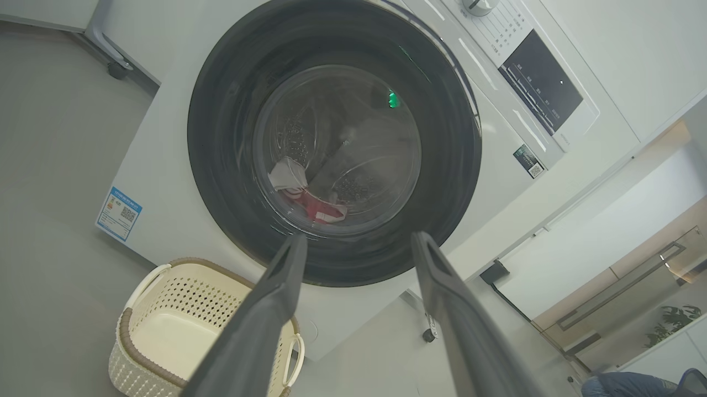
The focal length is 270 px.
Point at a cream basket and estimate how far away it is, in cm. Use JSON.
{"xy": [188, 296], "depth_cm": 49.9}
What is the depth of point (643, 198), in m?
2.47
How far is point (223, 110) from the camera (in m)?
0.40
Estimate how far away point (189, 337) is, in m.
0.50
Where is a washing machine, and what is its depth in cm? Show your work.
Location: (357, 122)
Edge pixels: (186, 41), (485, 222)
Apparent size = sqrt((485 - 186)**2 + (222 - 41)**2) = 350 px
Real size ~ 55.2 cm
Distance = focal length * real size / apparent size = 270 * 55.2 / 350 = 42.6 cm
